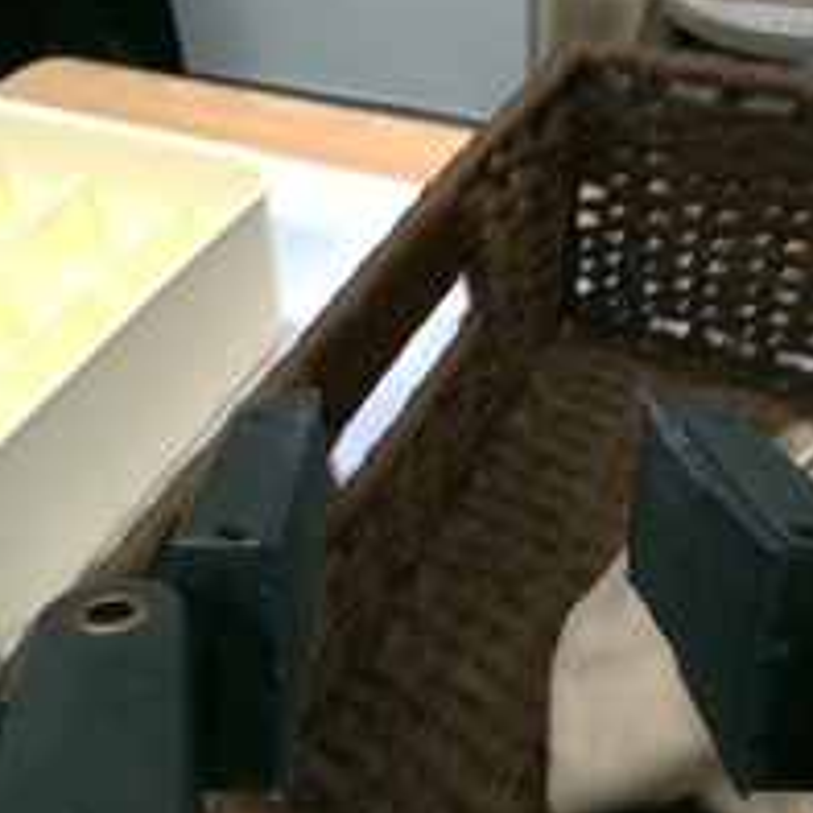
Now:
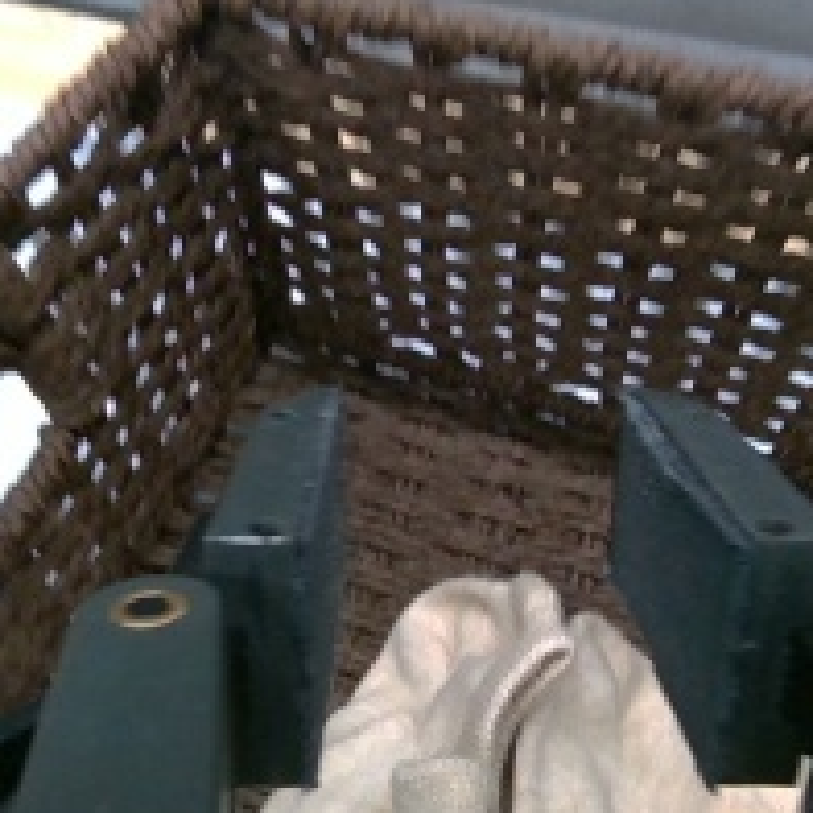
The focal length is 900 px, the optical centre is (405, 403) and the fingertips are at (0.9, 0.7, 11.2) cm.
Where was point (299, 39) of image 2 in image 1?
[636, 86]
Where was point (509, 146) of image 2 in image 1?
[778, 156]
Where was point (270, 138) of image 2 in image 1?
[597, 157]
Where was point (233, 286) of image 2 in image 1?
[554, 265]
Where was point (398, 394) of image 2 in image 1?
[660, 359]
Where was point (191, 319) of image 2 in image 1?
[534, 278]
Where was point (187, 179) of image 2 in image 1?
[549, 177]
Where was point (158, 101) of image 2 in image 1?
[545, 121]
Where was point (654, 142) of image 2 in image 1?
out of view
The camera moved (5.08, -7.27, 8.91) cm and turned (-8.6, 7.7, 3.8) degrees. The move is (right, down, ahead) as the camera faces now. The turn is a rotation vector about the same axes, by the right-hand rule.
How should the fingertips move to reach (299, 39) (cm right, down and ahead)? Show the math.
In image 1: (636, 86)
Lens distortion: small
Without the rotation = (636, 86) rotated by (8.6, -7.7, -3.8) degrees = (495, -77)
Shift in x = 495 - 299 = 196 px
Pixels from centre = 495 - 405 = 90 px
Depth = (focal length * move right - pixels from centre * move ahead) / shift = (900 * 5.08 - 90 * 8.91) / 196 = (4572 - 801.9) / 196 = 3770.1 / 196 = 19.2 cm
Right of the camera = (x - centre x) * depth / focal length = (299 - 405) * 19.2 / 900 = -2.3 cm
Down from the camera = (y - centre y) * depth / focal length = (39 - 403) * 19.2 / 900 = -7.8 cm
From the fingertips = (right, down, depth) - fingertips = (-2.3, -7.8, 19.2) - (0.9, 0.7, 11.2) = (-3.2, -8.5, 8.0) cm
Between the fingers? no
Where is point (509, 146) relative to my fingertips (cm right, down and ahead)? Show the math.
In image 1: (778, 156)
Lens distortion: small
Without the rotation = (778, 156) rotated by (8.6, -7.7, -3.8) degrees = (638, -3)
Shift in y = -3 - 146 = -149 px
Pixels from centre = -3 - 403 = -406 px
Depth = (focal length * move down - pixels from centre * move ahead) / shift = (900 * (-7.27) - (-406) * 8.91) / (-149) = (-6543 - (-3617.46)) / (-149) = -2925.54 / (-149) = 19.6 cm
Right of the camera = (x - centre x) * depth / focal length = (509 - 405) * 19.6 / 900 = 2.3 cm
Down from the camera = (y - centre y) * depth / focal length = (146 - 403) * 19.6 / 900 = -5.6 cm
From the fingertips = (right, down, depth) - fingertips = (2.3, -5.6, 19.6) - (0.9, 0.7, 11.2) = (1.4, -6.3, 8.4) cm
Between the fingers? no
